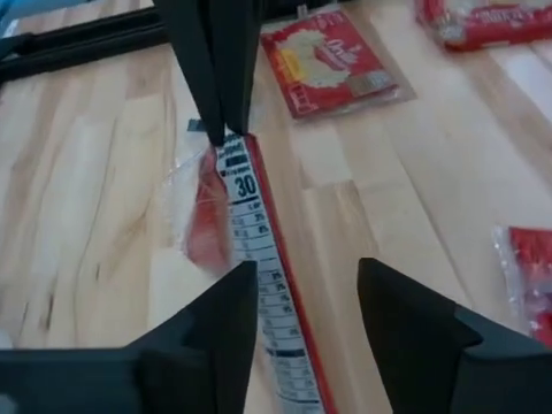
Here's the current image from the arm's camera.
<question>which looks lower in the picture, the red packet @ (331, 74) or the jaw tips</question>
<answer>the jaw tips</answer>
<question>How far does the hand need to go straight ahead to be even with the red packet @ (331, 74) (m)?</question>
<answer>0.315 m</answer>
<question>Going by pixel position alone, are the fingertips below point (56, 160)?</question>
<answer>yes</answer>
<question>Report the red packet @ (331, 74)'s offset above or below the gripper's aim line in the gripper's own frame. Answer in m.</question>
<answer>up: 0.057 m</answer>
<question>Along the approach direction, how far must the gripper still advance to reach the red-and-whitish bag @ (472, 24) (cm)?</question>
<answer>33.5 cm</answer>
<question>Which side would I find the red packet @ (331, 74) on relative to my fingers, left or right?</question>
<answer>right</answer>
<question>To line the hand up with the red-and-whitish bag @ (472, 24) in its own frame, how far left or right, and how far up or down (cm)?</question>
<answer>right: 19.8 cm, up: 10.7 cm</answer>
